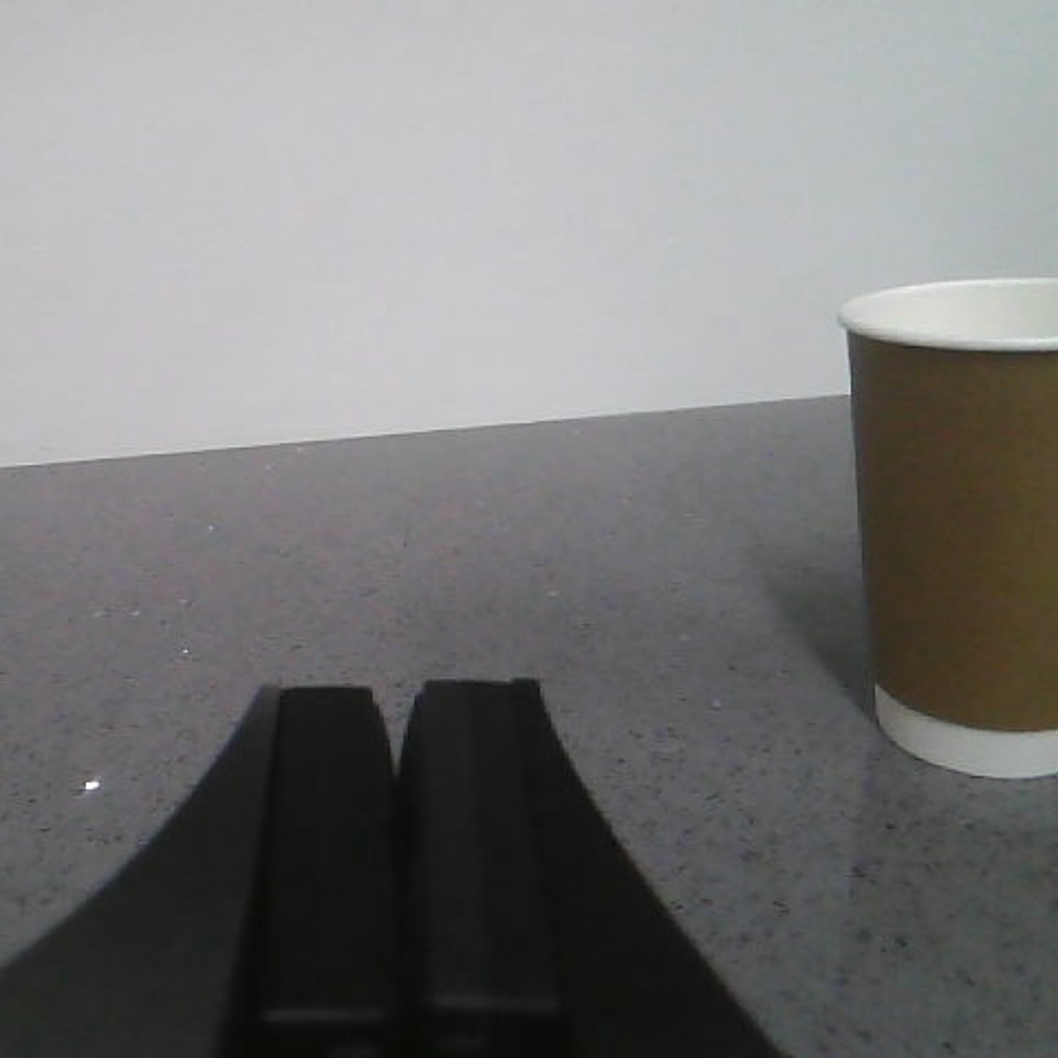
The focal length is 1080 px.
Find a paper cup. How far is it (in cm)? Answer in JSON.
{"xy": [992, 527], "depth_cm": 28.1}
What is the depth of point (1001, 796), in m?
0.30
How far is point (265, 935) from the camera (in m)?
0.08
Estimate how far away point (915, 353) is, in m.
0.28
